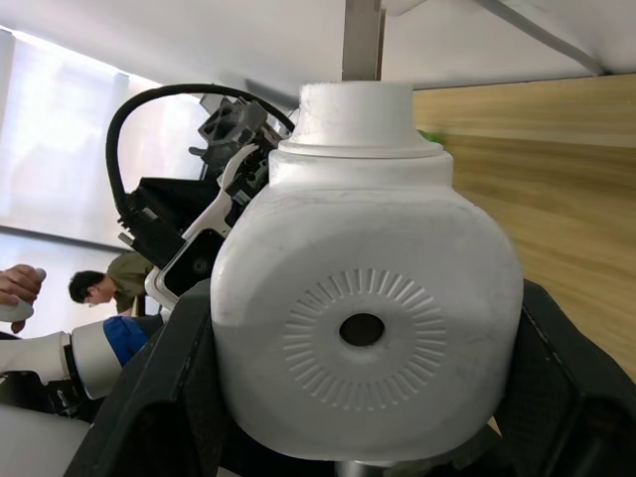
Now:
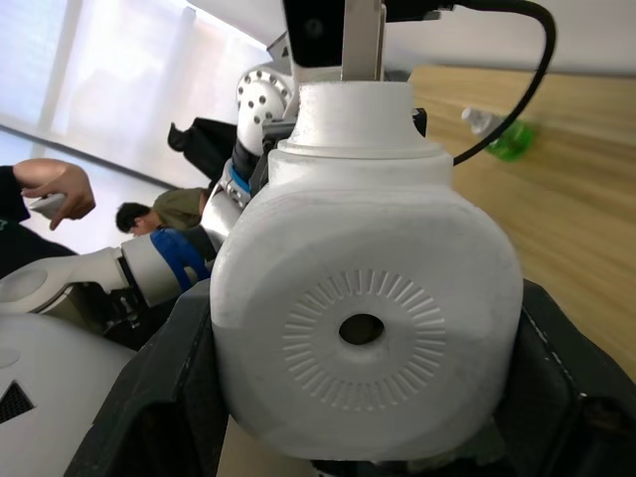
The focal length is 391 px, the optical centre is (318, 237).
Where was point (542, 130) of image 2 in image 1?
[446, 138]
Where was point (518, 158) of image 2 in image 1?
hidden
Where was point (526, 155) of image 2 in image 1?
hidden
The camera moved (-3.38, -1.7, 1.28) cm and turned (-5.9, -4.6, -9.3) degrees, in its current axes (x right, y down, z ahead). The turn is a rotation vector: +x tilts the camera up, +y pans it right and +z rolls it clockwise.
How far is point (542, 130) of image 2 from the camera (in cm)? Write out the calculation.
Match in image 1: (446, 138)
Lens distortion: small
Without the rotation = (446, 138) rotated by (5.9, 4.6, 9.3) degrees = (505, 116)
Parallax in x = 505 − 542 = -37 px
Pixels from centre = 505 − 318 = 187 px
Depth = (focal length × move right − pixels from centre × move ahead) / parallax = (391 × (-3.38) − 187 × 1.28) / (-37) = (-1321.58 − 239.36) / (-37) = -1560.94 / (-37) = 42.2 cm
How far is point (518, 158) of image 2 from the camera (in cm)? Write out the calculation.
Match in image 1: hidden, so can't triangulate
Depth ≈ 44.2 cm
